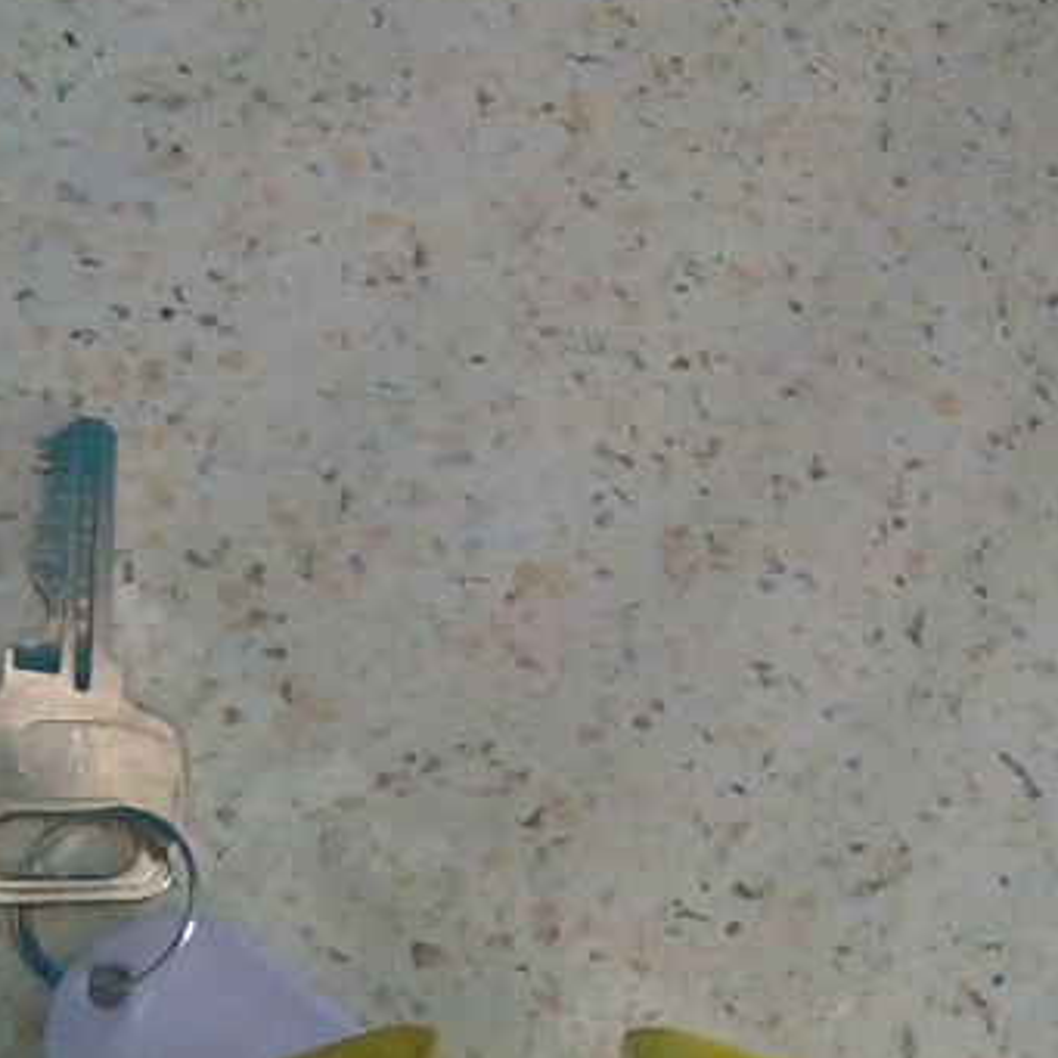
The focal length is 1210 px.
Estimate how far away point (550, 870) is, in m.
0.135
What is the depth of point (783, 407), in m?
0.169
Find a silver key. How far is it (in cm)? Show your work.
Pixel: (57, 755)
Endpoints: (55, 435), (55, 901)
Apparent size = 901 − 435 = 466 px
Physical size ≈ 5.0 cm
Depth = focal length × physical size / apparent size = 1210 × 5.0 / 466 = 13.0 cm
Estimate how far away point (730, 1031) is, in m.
0.137
